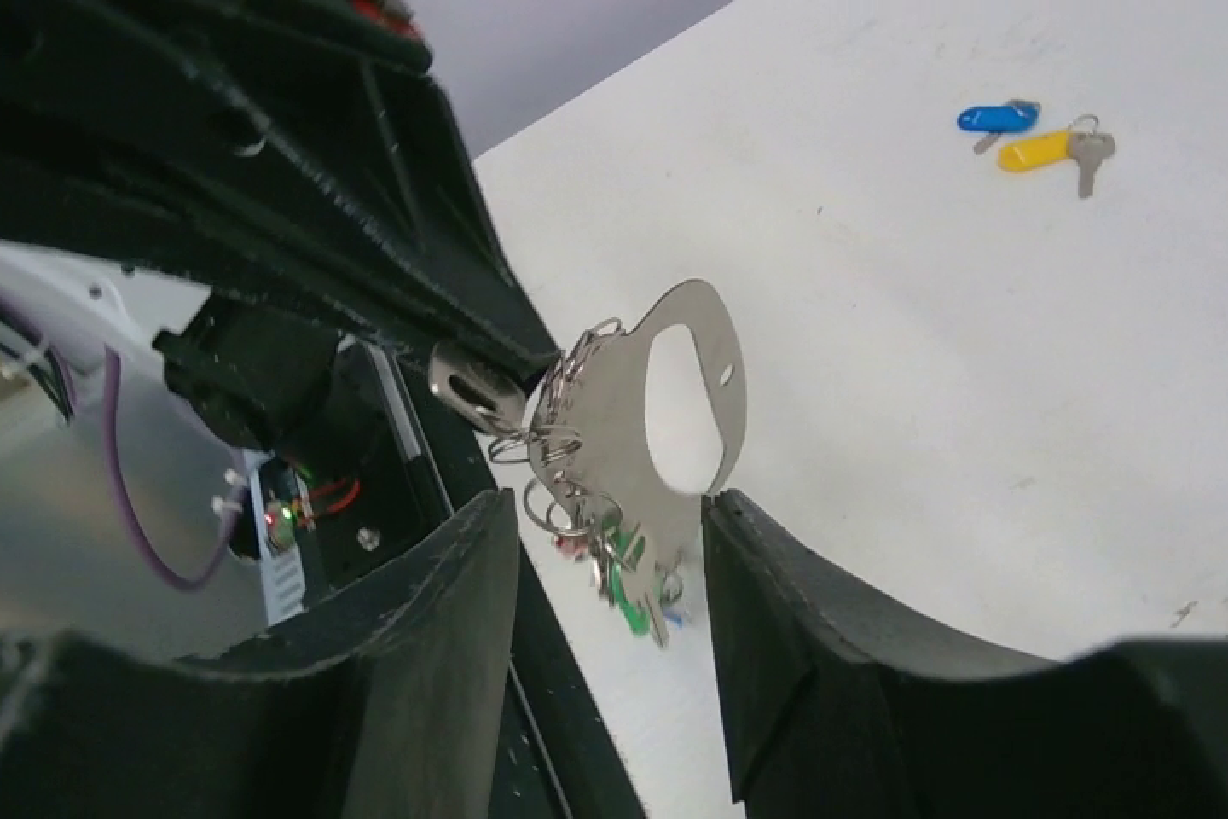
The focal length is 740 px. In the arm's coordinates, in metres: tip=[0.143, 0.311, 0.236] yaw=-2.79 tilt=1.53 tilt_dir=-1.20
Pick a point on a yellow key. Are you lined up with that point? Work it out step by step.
Yellow key: at (1034, 152)
Where the gripper would land if it went straight down: (796, 750)
Gap right in the image ≈ 0.197 m
Gap up in the image ≈ 0.331 m
Image right, in the arm's axes = (cos(yaw), sin(yaw)) = (cos(-2.79), sin(-2.79)) = (-0.939, -0.344)
Image up, in the arm's axes = (-sin(yaw), cos(yaw)) = (0.344, -0.939)
Move = gap right * image right + gap up * image up = 0.197 * (-0.939, -0.344) + 0.331 * (0.344, -0.939) = (-0.071, -0.379) m
New position = tip + move = (0.143, 0.311) + (-0.071, -0.379) = (0.072, -0.068) m
Distance to move = sqrt((-0.071)^2 + (-0.379)^2) = 0.386 m
Lined up (within 0.02 m)? 0.386 >= 0.02, so no
